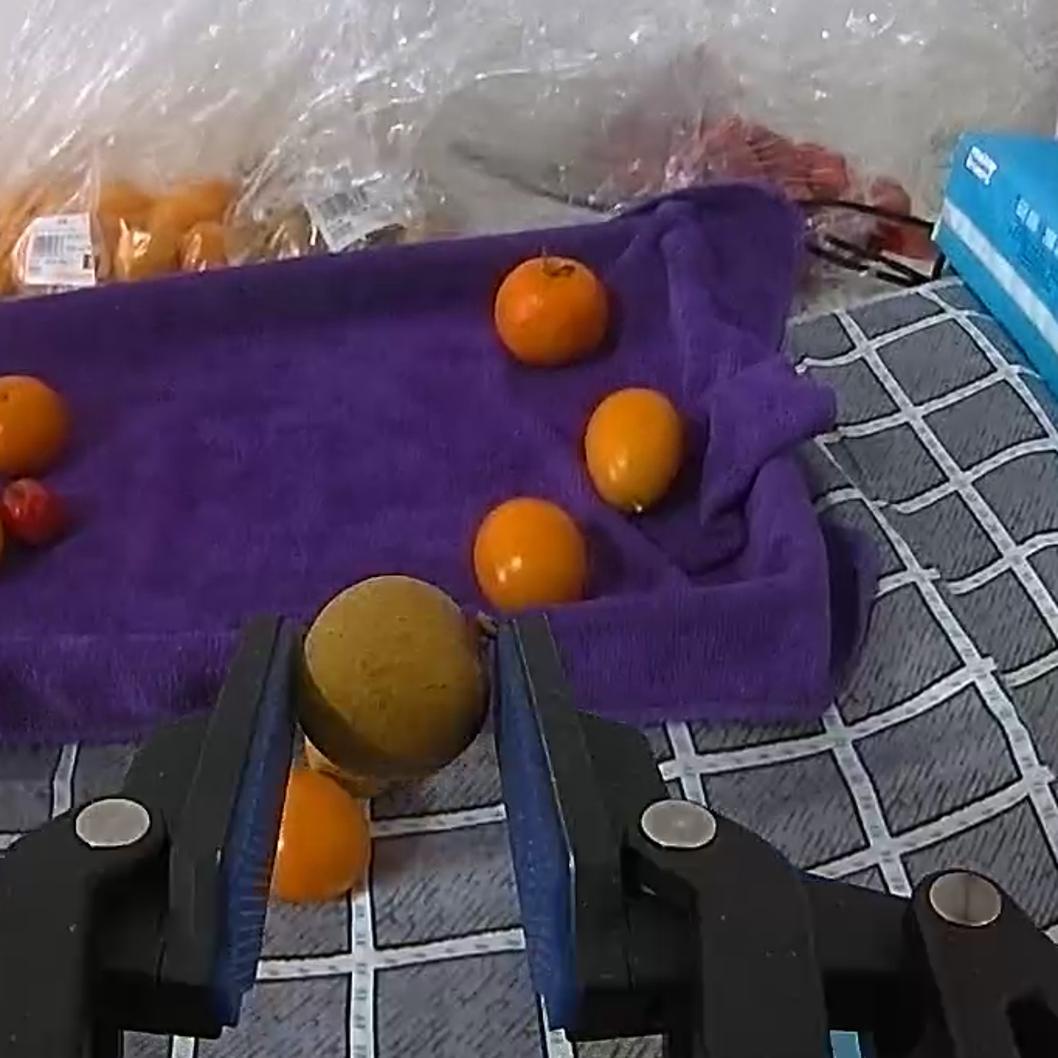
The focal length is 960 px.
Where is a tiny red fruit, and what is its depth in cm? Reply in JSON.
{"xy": [36, 517], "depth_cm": 31.8}
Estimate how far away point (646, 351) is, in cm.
35.4
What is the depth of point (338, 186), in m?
0.428
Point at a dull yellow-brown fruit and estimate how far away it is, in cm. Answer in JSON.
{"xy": [390, 656], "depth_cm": 11.0}
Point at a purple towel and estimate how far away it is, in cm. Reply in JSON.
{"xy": [286, 432], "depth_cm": 35.8}
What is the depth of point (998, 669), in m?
0.207
